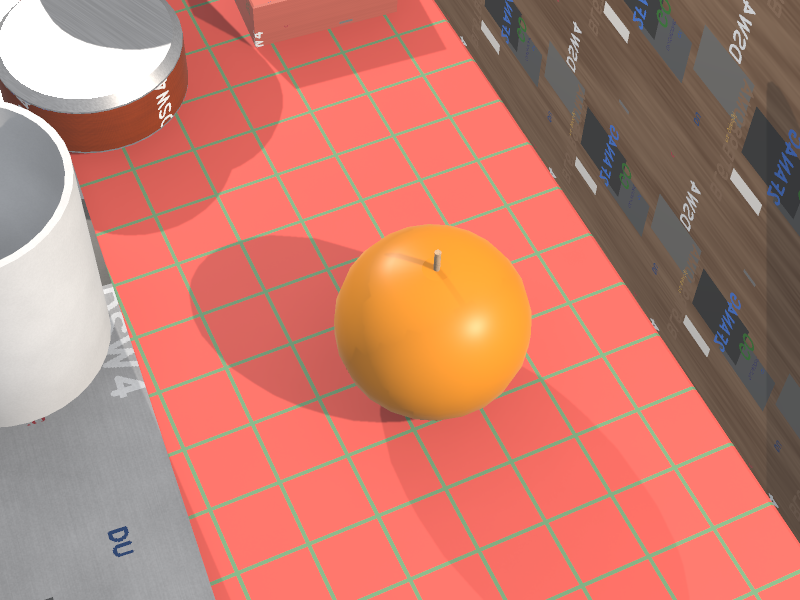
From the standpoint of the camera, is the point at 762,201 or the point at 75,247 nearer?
the point at 75,247

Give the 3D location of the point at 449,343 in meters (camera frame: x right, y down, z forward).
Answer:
(0.018, 0.016, 0.539)

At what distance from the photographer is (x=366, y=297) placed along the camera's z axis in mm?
549

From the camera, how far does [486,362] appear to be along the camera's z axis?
54.5cm

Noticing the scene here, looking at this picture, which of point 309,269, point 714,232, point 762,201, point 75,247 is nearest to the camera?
point 75,247

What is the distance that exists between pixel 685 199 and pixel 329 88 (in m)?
0.384

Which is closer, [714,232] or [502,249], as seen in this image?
[502,249]

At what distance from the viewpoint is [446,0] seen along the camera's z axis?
1288 millimetres

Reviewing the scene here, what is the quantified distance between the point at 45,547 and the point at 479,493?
0.166 metres

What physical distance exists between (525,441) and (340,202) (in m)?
0.143

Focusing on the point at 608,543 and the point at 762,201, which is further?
the point at 762,201

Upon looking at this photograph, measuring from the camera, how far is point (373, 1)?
2.333ft

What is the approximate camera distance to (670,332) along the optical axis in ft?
3.592

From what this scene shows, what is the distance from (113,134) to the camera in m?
0.651

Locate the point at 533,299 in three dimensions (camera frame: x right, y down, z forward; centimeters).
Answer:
(5.7, 0.0, 62.6)

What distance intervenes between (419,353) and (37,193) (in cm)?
16.9

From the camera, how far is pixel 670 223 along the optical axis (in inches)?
40.71

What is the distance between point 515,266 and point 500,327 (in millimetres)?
94

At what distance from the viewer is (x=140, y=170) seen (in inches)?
26.05

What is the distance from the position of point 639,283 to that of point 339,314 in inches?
23.26

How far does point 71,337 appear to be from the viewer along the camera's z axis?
562 millimetres

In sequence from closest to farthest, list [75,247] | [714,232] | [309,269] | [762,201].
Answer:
[75,247] → [309,269] → [762,201] → [714,232]

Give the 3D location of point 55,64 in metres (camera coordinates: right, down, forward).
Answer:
(-0.151, -0.104, 0.646)
